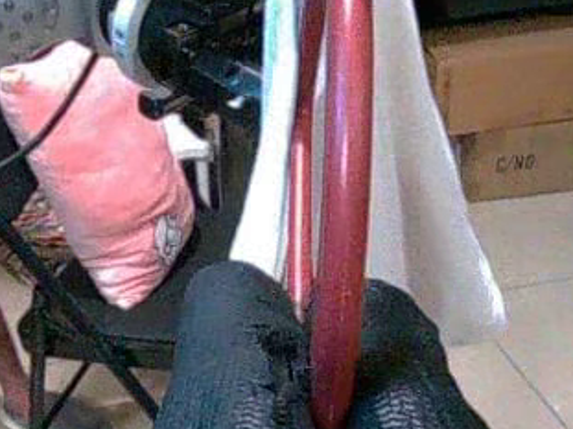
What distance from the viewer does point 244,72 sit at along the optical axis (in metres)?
0.320

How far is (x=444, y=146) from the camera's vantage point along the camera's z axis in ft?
0.568

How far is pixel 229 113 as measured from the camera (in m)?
0.326

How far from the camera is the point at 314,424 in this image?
67 millimetres

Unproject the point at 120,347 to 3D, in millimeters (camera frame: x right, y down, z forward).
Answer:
(-216, 172, 949)

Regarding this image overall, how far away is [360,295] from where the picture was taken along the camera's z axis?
69mm

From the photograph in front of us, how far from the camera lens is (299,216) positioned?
0.422ft

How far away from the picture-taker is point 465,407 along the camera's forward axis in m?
0.070

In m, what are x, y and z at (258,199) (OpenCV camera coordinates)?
(-0.005, -0.003, 0.143)

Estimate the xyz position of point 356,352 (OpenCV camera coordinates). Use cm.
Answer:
(0.6, 1.3, 6.9)

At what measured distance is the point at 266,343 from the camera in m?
0.070

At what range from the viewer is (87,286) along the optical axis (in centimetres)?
103.6
